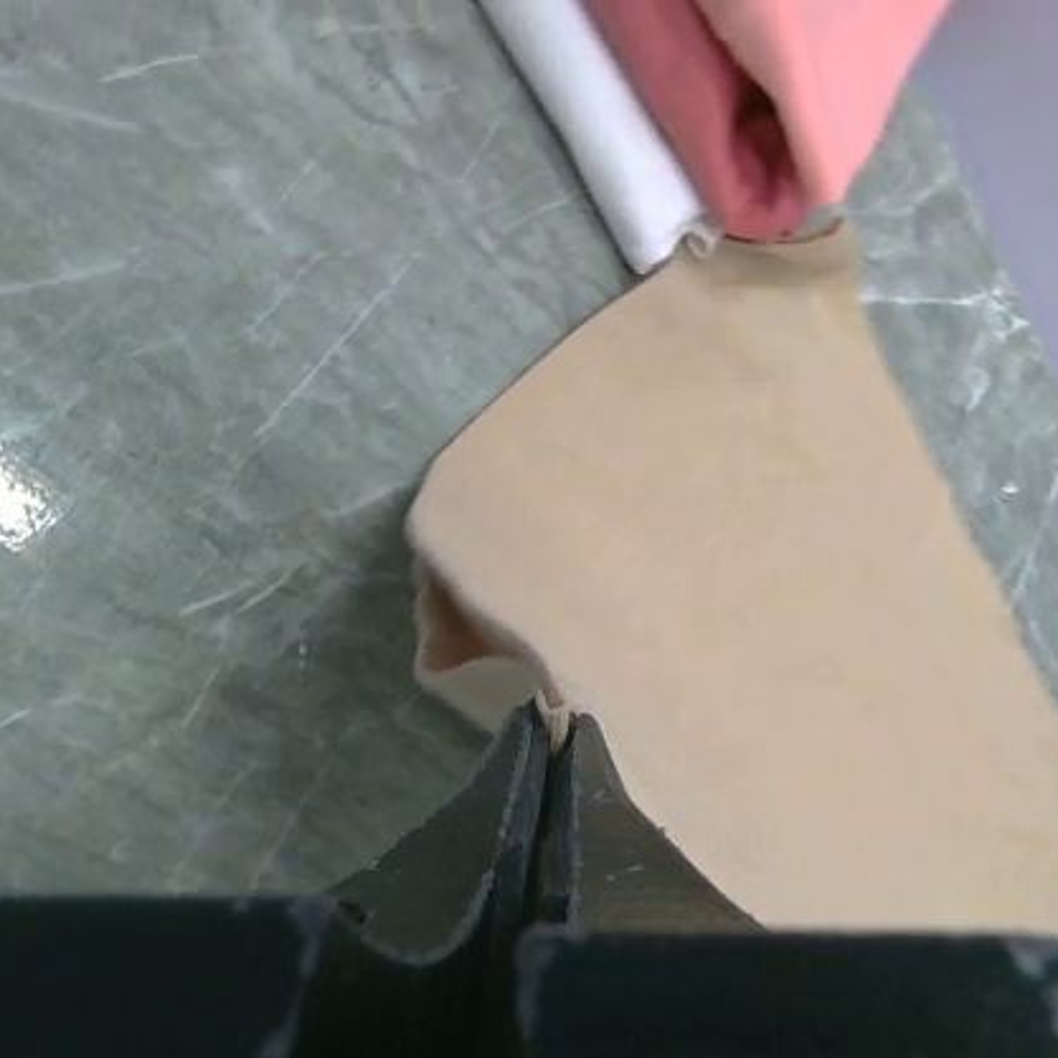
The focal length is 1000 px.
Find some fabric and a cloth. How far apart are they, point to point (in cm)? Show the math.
Fabric: pixel (719, 120), depth ~ 35.9 cm
Cloth: pixel (640, 189), depth ~ 37.0 cm
Gap across the image ~ 3.5 cm
Depth gap = 37.0 - 35.9 = 1.1 cm
Total distance = sqrt(gap across the image**2 + depth gap**2) = sqrt(3.5**2 + 1.1**2) = 3.7 cm
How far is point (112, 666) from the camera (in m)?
0.285
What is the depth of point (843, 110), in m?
0.359
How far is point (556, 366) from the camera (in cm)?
37.8
